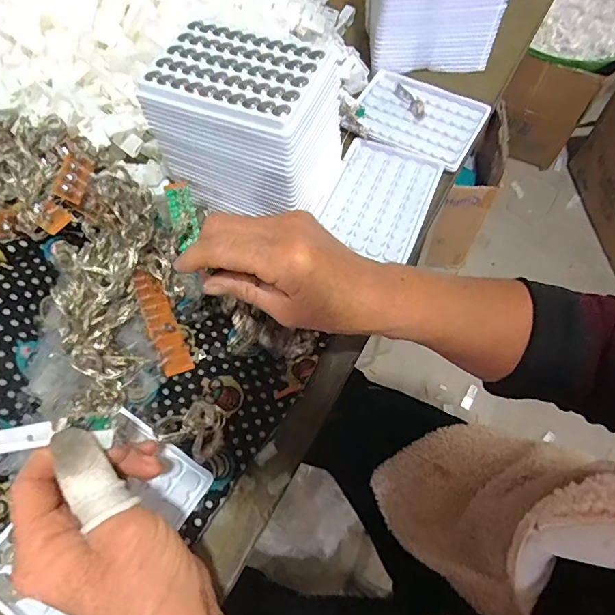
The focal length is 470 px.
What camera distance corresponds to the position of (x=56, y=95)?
435 mm

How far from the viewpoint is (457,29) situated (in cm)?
47.0

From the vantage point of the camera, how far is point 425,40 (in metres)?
0.482

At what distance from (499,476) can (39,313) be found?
42.9 centimetres

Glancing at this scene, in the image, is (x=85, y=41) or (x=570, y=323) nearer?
(x=570, y=323)

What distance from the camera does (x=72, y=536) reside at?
0.237 meters

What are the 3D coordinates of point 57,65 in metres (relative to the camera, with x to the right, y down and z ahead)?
(-0.232, -0.225, 0.439)

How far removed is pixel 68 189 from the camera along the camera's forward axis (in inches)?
15.22

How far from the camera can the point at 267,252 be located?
26.6cm

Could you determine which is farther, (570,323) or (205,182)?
(205,182)

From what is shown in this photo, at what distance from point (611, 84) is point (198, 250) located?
4.103ft

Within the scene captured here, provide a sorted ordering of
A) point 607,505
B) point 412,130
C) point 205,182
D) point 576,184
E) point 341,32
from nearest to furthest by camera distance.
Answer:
point 607,505
point 205,182
point 412,130
point 341,32
point 576,184

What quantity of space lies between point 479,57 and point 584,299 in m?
0.309

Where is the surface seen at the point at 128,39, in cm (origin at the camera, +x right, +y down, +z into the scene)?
(-16.8, -25.3, 44.1)

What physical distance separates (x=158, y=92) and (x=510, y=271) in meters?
1.041

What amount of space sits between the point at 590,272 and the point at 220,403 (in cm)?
111.9

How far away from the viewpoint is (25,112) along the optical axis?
441mm

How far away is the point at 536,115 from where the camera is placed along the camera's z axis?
119.8 cm

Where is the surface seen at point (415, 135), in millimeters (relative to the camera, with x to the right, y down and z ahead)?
(110, -175, 465)

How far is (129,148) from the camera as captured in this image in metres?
0.449

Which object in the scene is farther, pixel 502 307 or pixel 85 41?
pixel 85 41

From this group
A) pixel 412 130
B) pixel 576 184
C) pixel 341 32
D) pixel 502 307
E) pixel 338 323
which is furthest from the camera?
pixel 576 184

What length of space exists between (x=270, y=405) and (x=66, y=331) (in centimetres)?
16.7
